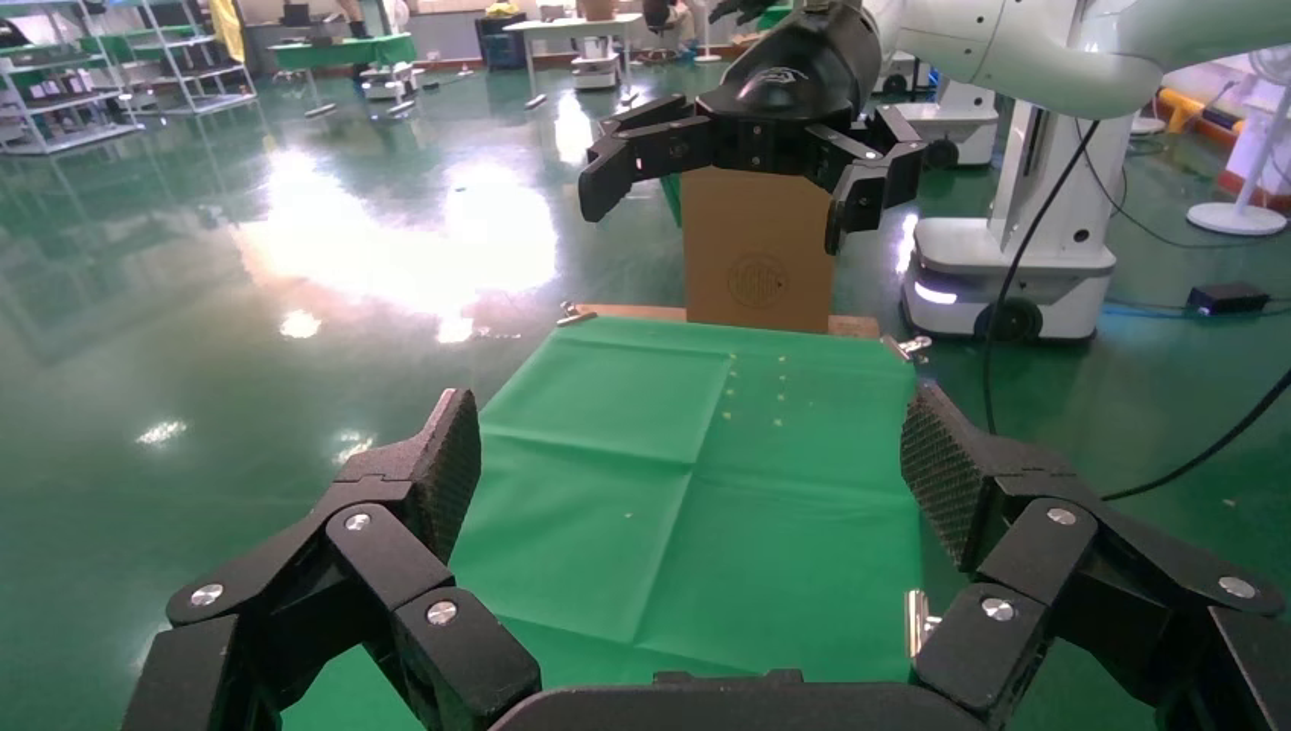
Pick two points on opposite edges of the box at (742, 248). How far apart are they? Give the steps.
True size ≈ 30.9 cm
Edge pixels: (684, 244), (828, 255)
Size in the image = √((828 - 684)² + (255 - 244)²) = 144 px
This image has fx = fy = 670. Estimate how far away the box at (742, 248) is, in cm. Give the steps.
Distance from the camera = focal length · true size / size in the image = 670 · 30.9 / 144 = 143.8 cm
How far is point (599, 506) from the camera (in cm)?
70.3
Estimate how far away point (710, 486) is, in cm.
73.0
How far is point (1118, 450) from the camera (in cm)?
145.4
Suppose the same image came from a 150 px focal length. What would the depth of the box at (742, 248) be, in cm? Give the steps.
Distance from the camera = focal length · true size / size in the image = 150 · 30.9 / 144 = 32.2 cm
